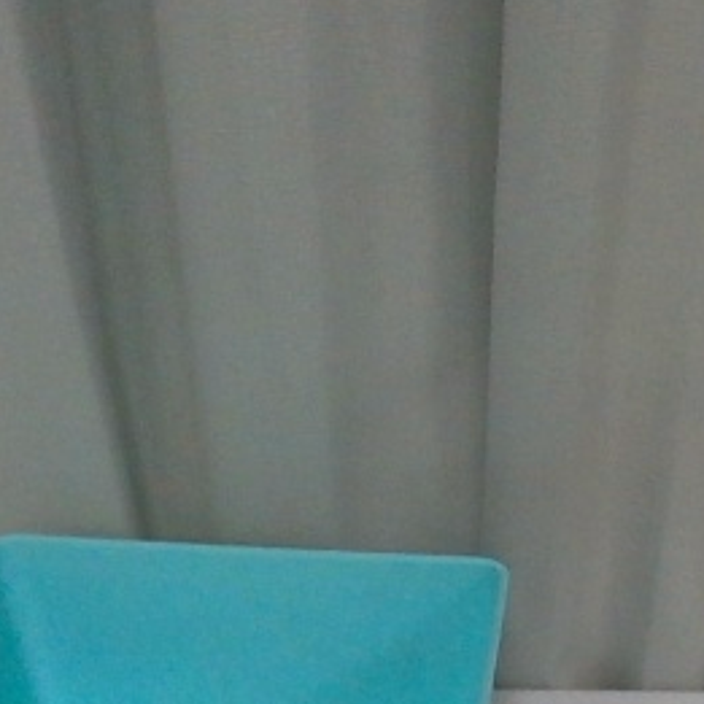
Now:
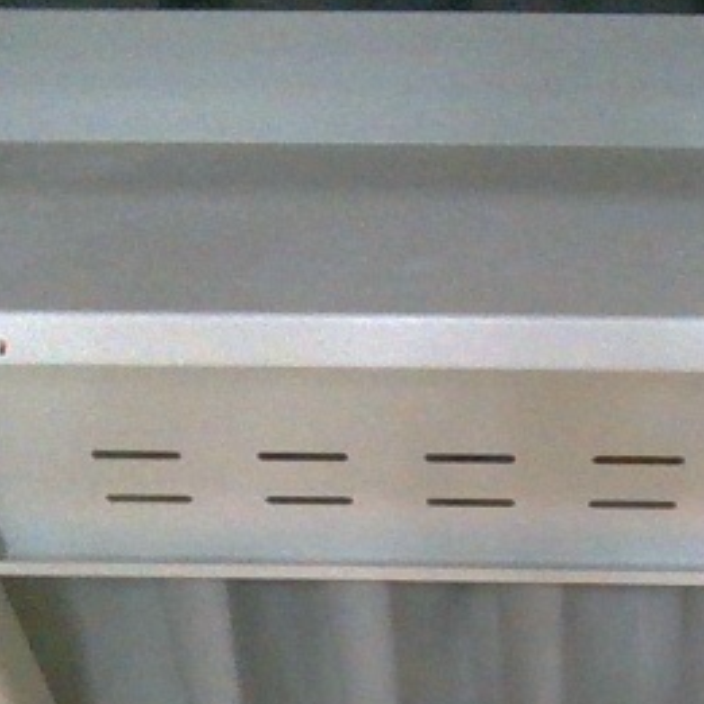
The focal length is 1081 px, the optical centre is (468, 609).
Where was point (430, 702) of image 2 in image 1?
out of view
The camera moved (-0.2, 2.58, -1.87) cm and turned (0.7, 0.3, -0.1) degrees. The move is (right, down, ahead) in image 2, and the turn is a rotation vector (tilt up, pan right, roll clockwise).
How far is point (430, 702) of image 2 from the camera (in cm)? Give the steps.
Same point in image 1: out of view, so can't triangulate
Depth ≈ 73.4 cm
